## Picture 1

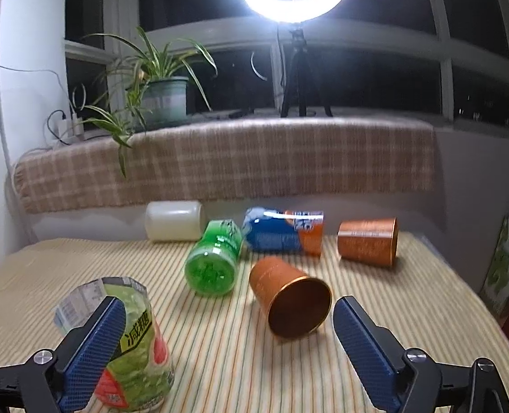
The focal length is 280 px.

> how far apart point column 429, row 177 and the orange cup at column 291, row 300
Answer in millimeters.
Roughly 383 mm.
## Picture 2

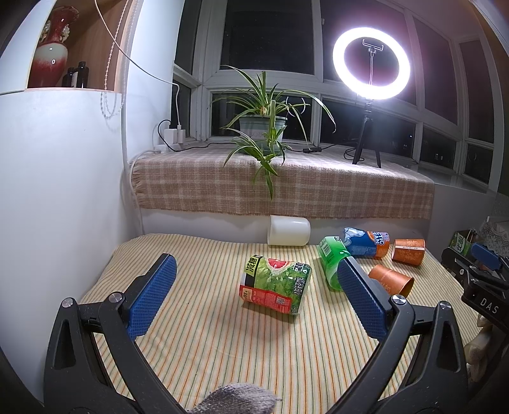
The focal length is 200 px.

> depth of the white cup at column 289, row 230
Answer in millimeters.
Roughly 442 mm.
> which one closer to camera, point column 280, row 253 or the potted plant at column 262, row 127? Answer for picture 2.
Point column 280, row 253.
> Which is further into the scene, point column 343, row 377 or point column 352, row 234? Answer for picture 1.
Point column 352, row 234.
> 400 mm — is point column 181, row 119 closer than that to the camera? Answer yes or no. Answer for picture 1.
No.
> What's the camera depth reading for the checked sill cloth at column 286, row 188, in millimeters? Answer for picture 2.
Roughly 464 mm.
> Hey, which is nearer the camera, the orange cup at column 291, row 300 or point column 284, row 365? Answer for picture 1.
Point column 284, row 365.
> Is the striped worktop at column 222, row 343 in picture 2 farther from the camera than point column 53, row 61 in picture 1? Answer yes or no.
No.
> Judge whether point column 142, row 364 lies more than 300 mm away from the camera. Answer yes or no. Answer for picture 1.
No.
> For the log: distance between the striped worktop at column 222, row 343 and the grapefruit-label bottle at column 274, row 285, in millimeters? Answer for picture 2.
Roughly 118 mm.
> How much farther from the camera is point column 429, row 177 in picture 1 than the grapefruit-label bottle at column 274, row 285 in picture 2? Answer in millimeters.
209 mm.
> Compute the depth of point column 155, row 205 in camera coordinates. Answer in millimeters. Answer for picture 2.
Roughly 489 mm.
